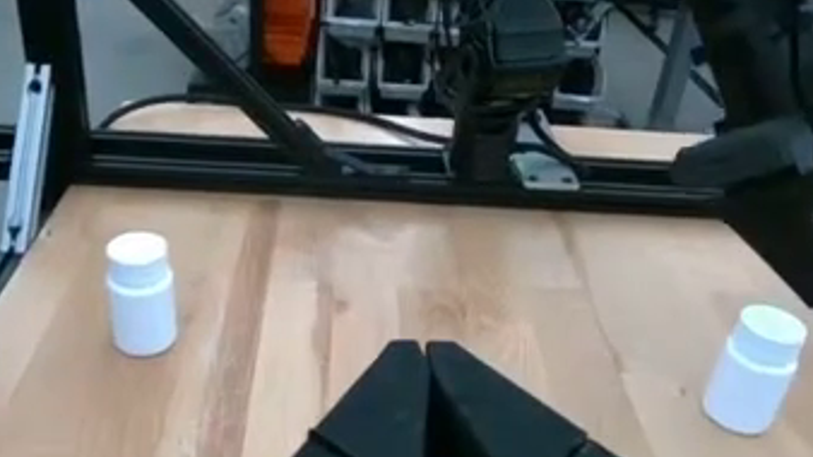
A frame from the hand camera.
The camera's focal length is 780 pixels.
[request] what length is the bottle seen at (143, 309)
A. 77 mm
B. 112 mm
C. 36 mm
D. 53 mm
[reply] A
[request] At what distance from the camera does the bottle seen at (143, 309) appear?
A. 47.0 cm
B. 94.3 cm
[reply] A
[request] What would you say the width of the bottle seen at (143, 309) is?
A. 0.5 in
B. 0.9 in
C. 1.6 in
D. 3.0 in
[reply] C
